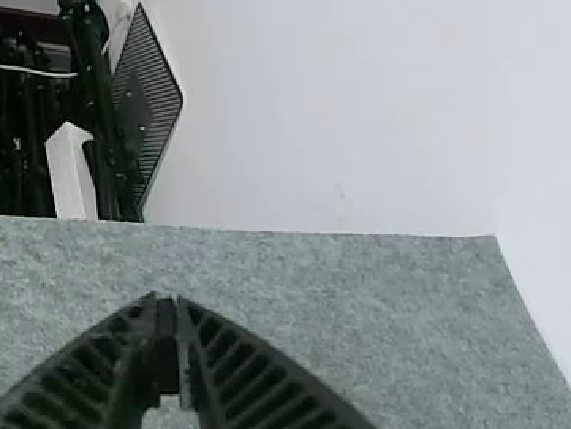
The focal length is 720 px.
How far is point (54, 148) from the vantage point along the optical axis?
1175mm

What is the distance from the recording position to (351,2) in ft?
2.090

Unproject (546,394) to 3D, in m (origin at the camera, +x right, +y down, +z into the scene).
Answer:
(0.157, 0.109, 0.453)

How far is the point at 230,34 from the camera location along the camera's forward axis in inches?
32.96

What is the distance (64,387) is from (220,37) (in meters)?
0.794

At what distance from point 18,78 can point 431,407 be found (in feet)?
3.664

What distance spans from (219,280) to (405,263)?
137mm

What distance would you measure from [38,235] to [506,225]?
0.303 meters

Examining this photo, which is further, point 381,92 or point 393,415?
point 381,92

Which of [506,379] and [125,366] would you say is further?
[506,379]

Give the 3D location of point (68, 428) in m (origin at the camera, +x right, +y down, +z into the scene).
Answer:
(-0.029, 0.029, 0.096)

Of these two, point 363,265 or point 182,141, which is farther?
point 182,141

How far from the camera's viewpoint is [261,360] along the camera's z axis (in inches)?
4.43

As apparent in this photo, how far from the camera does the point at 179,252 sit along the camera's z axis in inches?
16.98

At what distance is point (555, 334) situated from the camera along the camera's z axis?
1.523ft

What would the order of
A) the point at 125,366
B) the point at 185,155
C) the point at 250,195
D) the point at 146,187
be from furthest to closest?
1. the point at 146,187
2. the point at 185,155
3. the point at 250,195
4. the point at 125,366

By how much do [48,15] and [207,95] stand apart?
0.642 m

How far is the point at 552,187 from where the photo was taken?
1.526 ft

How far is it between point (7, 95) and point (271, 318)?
3.398ft

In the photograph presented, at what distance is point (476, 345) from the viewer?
1.515 ft

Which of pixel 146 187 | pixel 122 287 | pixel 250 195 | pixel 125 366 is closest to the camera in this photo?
pixel 125 366

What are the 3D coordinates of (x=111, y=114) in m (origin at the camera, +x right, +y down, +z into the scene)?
(-0.284, -0.163, 1.156)

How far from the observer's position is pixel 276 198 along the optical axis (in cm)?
75.0
